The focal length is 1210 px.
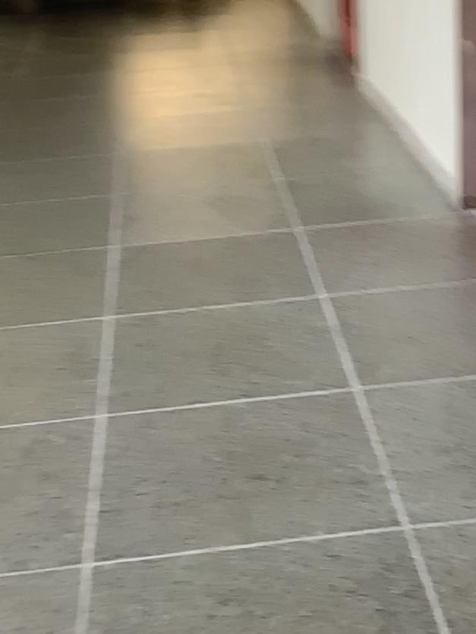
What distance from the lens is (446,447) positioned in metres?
2.96

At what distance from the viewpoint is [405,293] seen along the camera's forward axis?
12.6 feet

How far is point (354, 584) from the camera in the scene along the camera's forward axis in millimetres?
2495

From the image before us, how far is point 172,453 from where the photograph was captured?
3.04 m

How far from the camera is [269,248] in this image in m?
4.33

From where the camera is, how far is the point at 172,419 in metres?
3.20

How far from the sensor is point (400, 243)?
4.29m

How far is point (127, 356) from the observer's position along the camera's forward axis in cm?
358

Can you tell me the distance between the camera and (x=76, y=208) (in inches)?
193
